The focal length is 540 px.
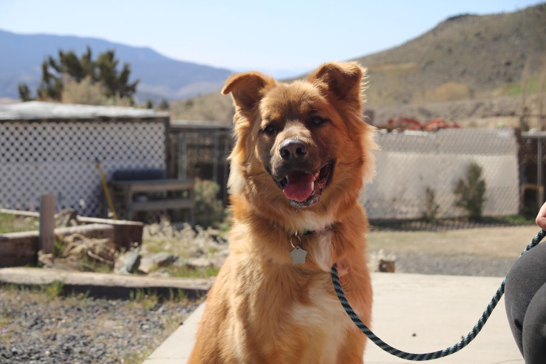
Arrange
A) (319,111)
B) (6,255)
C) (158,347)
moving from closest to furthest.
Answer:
(319,111) → (158,347) → (6,255)

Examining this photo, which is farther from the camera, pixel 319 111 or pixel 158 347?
pixel 158 347

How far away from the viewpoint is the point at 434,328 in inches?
156

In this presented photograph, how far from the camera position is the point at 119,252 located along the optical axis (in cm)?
759

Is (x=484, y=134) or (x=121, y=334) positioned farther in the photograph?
(x=484, y=134)

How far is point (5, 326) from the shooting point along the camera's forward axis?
4.52 meters

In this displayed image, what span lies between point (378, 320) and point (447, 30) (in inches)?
2651

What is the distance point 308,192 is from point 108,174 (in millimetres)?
11436

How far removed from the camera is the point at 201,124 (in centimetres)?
1941

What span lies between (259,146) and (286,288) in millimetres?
836

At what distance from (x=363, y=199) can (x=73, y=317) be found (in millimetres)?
9603

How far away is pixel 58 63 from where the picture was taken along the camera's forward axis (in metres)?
34.9

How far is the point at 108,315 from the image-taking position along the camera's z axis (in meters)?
4.90

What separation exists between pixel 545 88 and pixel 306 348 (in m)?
26.3

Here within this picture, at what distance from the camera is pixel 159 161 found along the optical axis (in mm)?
13982

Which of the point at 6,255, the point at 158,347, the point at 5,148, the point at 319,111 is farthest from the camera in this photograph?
the point at 5,148

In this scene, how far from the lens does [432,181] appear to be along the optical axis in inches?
569

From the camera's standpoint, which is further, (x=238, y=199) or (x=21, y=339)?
(x=21, y=339)

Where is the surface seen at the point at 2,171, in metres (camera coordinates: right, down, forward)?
(-6.13, -0.23, 12.10)

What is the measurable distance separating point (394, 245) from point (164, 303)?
6.65 metres

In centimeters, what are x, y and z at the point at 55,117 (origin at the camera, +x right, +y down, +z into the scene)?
(-511, -151, 1252)

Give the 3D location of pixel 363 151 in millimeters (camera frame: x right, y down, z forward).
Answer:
(501, -169, 2992)

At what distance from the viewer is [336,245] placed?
8.81 feet
